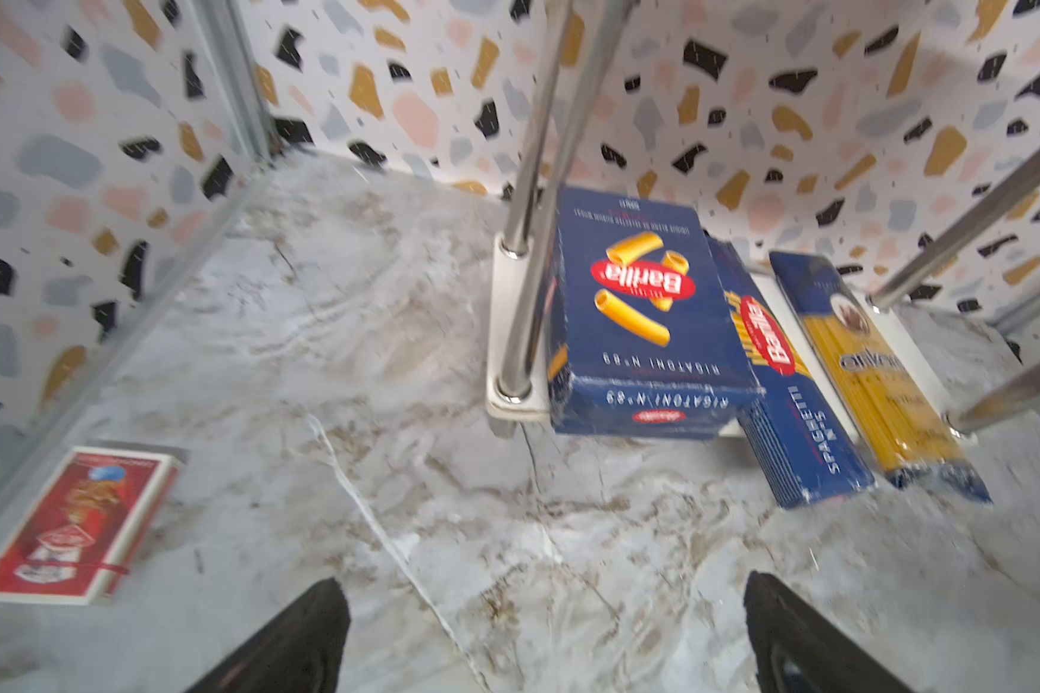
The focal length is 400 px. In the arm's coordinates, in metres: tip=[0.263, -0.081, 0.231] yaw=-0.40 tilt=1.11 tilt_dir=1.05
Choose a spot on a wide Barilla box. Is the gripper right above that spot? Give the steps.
Wide Barilla box: at (648, 365)
Spot straight below the gripper: (468, 653)
Offset right in the image ≈ 0.093 m
Offset up in the image ≈ 0.147 m
Image right, in the arm's axes = (cos(yaw), sin(yaw)) = (cos(-0.40), sin(-0.40)) = (0.921, -0.389)
Image up, in the arm's axes = (-sin(yaw), cos(yaw)) = (0.389, 0.921)
Move = offset right × image right + offset up × image up = 0.093 × (0.921, -0.389) + 0.147 × (0.389, 0.921) = (0.143, 0.099) m
Target = tip + move = (0.263, -0.081) + (0.143, 0.099) = (0.406, 0.018) m
Distance to move = √(0.143² + 0.099²) = 0.174 m
Lined up (within 0.02 m)? 0.174 ≥ 0.02, so no
